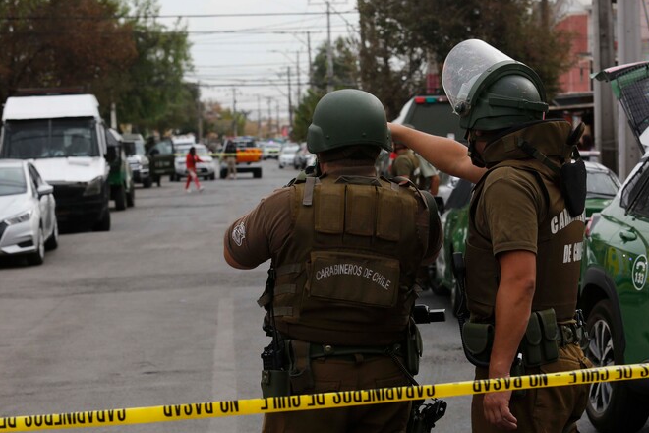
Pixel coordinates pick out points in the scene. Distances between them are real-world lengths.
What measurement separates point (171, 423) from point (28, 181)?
40.8 ft

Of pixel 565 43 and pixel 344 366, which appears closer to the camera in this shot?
pixel 344 366

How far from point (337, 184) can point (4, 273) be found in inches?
565

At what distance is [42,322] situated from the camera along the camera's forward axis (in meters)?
12.5

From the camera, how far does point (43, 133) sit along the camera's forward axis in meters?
26.2

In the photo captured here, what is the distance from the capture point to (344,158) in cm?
406

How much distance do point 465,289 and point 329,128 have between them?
72 cm

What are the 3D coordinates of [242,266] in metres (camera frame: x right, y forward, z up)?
(-0.27, 4.15, -0.17)

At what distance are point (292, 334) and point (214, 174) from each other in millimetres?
53268

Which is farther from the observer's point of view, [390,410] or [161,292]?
[161,292]

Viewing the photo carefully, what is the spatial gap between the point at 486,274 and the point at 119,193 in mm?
28996

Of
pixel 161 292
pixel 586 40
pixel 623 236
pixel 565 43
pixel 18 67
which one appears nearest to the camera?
pixel 623 236

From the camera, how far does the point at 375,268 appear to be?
3.94m

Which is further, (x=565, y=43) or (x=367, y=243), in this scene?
(x=565, y=43)

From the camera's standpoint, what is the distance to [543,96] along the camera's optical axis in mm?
4219

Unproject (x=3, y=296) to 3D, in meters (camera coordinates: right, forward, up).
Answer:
(-3.81, 14.82, -0.95)

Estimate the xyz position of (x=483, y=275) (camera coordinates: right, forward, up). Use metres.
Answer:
(0.52, 4.07, -0.19)

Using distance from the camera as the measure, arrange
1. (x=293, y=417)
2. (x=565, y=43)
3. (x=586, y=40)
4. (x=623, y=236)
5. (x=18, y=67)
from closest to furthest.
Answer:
(x=293, y=417) → (x=623, y=236) → (x=565, y=43) → (x=18, y=67) → (x=586, y=40)

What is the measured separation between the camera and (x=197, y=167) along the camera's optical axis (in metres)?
55.8

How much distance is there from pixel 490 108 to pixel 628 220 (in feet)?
11.0

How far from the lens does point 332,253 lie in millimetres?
3925

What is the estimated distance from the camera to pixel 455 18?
3797 cm

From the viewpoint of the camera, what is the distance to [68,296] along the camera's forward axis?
14.6 m
